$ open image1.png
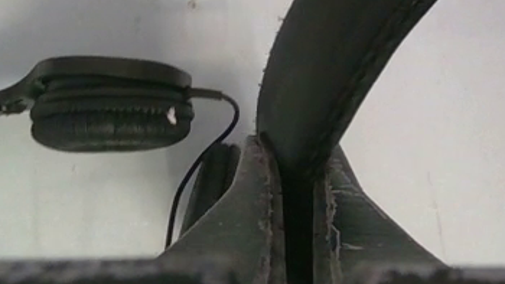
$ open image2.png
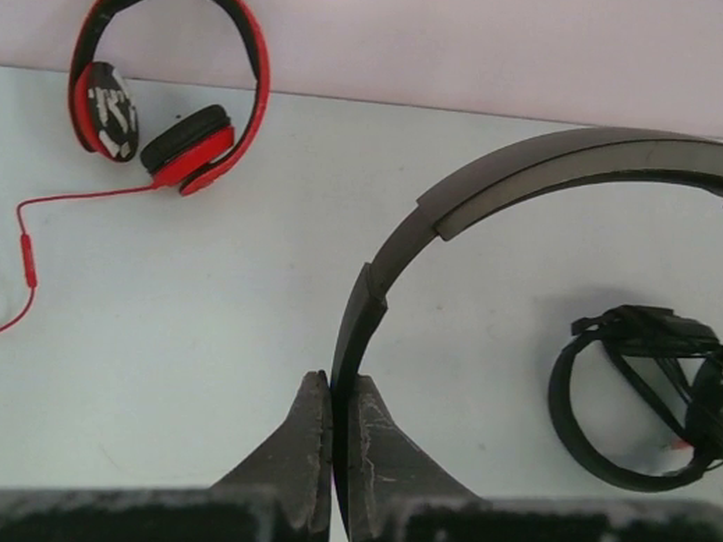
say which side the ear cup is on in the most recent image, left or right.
left
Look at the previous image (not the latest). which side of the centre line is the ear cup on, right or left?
left
